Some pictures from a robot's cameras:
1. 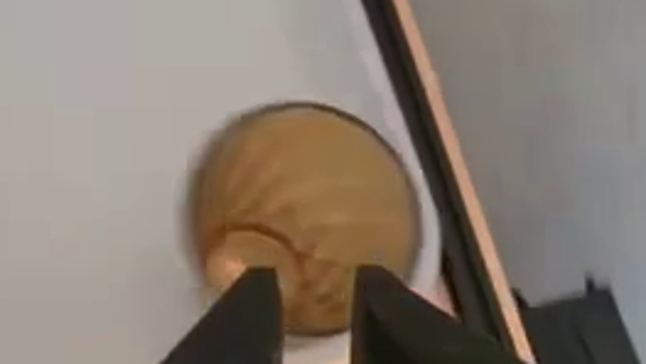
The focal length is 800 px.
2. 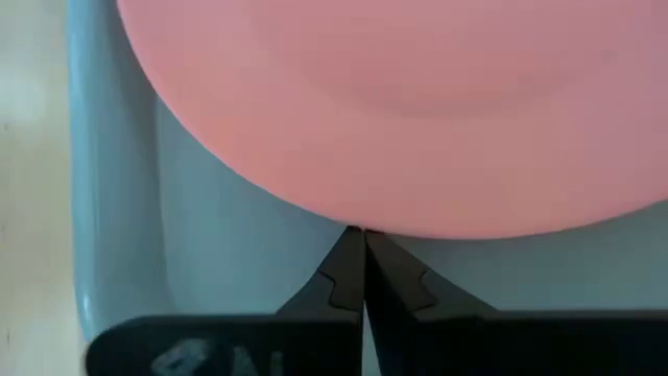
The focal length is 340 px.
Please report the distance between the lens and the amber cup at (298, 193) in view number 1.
Relative to the camera, the amber cup at (298, 193) in view number 1 sits at a depth of 32.9 centimetres.

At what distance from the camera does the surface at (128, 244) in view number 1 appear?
Seen from the camera, the surface at (128, 244) in view number 1 lies at a depth of 44.3 centimetres.

